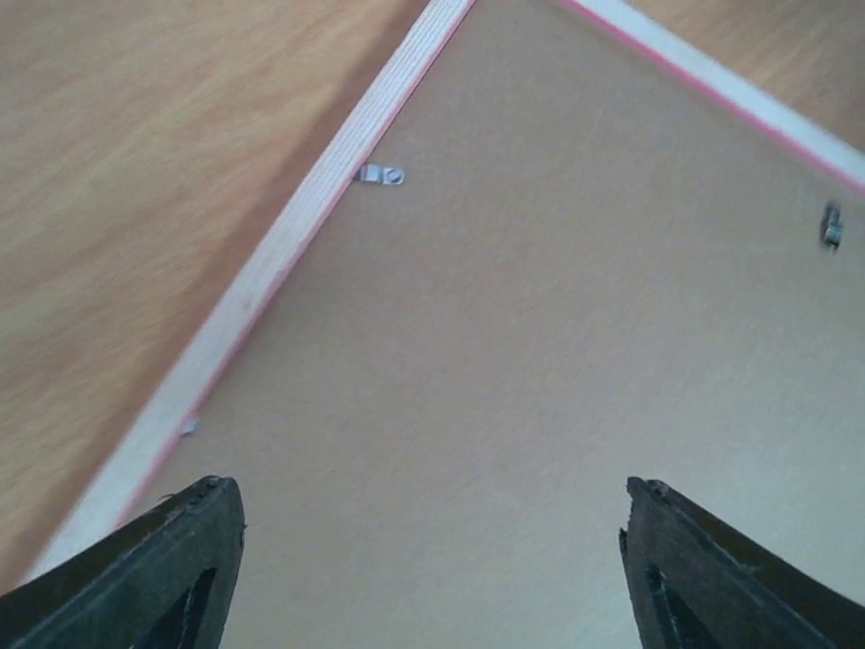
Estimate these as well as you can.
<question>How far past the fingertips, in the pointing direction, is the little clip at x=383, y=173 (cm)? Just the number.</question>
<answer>16.7</answer>
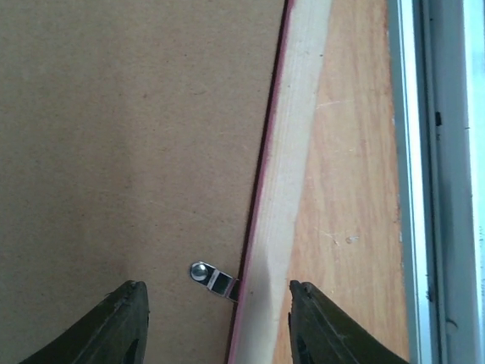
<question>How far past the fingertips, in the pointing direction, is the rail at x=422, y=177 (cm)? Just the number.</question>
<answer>7.0</answer>
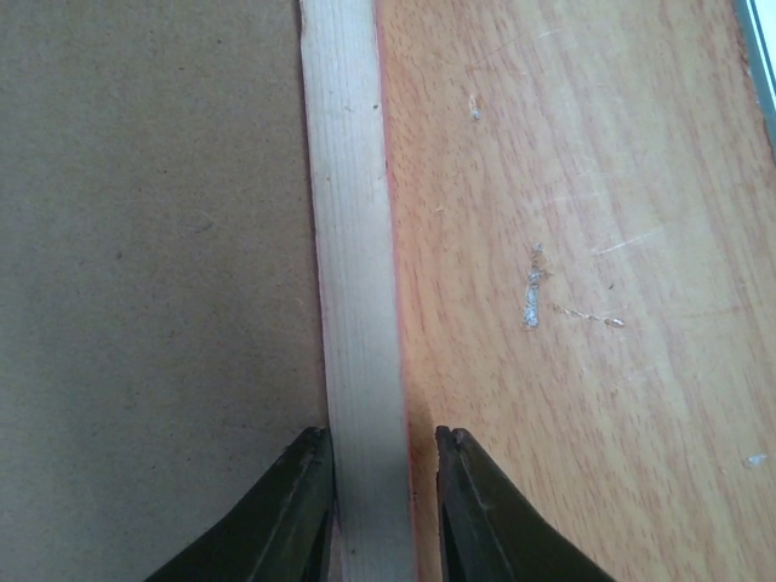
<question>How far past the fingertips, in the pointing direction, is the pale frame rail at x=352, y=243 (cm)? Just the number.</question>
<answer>2.5</answer>
